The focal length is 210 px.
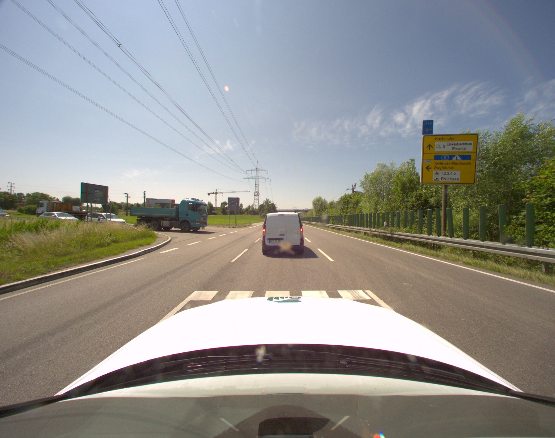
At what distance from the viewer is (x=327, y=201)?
56280 millimetres

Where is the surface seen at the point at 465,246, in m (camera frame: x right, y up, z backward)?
(6.62, -1.02, -7.48)

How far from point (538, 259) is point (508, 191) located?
697cm

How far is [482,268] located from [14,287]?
11906 mm

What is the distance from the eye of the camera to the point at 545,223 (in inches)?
323

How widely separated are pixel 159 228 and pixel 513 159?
88.1ft

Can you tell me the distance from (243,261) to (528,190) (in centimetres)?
1173

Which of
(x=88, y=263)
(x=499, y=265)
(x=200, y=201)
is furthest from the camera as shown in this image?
(x=200, y=201)

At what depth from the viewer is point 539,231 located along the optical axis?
231 inches

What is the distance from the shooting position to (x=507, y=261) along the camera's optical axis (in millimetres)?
6381

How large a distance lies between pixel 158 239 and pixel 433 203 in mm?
18966

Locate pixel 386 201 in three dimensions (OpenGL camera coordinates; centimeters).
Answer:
(993, 147, -1960)

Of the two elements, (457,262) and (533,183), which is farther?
(533,183)

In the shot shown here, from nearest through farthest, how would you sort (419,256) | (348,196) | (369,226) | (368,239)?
(419,256) < (368,239) < (369,226) < (348,196)

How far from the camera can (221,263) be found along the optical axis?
23.0 ft

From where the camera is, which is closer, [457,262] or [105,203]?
[457,262]

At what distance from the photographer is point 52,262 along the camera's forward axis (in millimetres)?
6117

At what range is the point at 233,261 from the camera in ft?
24.3

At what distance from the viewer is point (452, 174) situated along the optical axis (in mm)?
10466

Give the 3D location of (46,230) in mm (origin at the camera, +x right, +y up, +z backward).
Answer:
(-9593, -496, -8482)

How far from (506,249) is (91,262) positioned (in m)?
12.9

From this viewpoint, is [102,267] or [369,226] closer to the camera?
[102,267]

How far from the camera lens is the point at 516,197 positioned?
1014 centimetres
